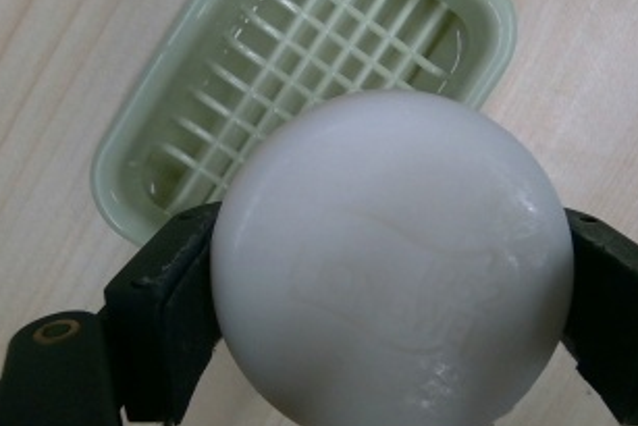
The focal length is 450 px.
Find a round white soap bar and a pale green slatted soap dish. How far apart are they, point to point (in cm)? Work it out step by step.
Round white soap bar: pixel (393, 254), depth ≈ 7.3 cm
Pale green slatted soap dish: pixel (306, 28), depth ≈ 15.2 cm
Offset across the image ≈ 7.0 cm
Depth offset = 15.2 − 7.3 = 7.9 cm
Distance = √(offset across the image² + depth offset²) = √(7.0² + 7.9²) = 10.6 cm
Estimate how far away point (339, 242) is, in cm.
7.3
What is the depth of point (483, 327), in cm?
7.5
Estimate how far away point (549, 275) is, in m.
0.076
